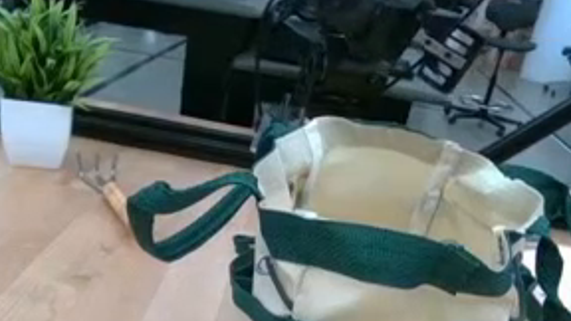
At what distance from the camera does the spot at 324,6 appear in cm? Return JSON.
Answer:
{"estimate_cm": 56.9}
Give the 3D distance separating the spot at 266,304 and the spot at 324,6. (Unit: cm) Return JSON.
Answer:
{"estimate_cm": 37.6}
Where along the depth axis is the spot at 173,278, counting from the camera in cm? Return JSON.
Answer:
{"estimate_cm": 46.9}
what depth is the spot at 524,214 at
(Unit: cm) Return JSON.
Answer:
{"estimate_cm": 29.9}
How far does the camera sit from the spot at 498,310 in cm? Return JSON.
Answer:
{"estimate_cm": 23.0}
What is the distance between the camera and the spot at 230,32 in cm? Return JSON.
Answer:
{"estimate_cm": 105.9}
